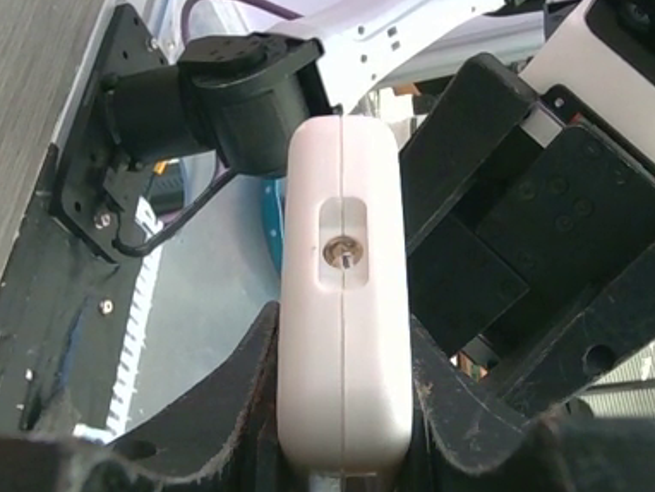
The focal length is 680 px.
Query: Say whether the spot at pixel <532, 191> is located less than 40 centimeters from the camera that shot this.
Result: Yes
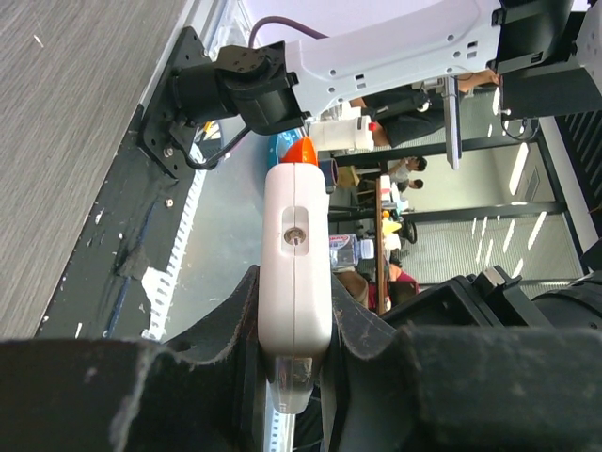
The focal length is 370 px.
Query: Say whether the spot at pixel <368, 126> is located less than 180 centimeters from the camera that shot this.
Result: Yes
